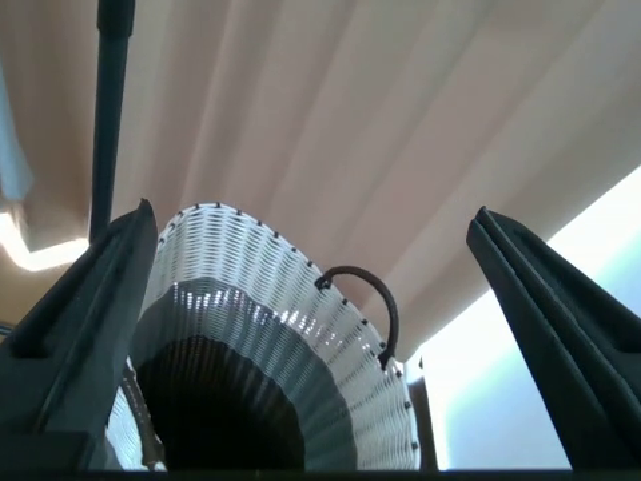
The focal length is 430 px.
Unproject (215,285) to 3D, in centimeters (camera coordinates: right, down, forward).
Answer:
(-17.4, 7.3, 70.5)

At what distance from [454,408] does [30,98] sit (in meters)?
0.962

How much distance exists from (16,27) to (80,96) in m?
0.117

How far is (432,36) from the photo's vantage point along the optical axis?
1.930 ft

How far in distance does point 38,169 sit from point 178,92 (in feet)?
0.997

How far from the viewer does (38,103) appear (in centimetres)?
62.8

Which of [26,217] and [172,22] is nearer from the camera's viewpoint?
[172,22]

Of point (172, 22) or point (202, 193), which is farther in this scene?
point (202, 193)

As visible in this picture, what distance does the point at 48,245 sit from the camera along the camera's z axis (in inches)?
33.94

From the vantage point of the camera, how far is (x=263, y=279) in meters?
0.684

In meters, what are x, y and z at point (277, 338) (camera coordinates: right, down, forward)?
(-0.076, 0.166, 0.737)

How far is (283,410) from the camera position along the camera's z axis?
2.483 ft

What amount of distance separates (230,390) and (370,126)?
520mm

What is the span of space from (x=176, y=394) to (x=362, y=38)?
2.149ft

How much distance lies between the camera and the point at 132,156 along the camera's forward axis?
0.716 meters

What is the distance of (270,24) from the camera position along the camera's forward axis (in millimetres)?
573

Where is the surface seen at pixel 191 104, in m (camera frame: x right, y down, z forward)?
(-0.199, -0.208, 0.653)

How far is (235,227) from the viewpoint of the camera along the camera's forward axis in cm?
63.8

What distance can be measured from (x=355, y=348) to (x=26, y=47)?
0.617 meters

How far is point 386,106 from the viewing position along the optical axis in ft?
2.174
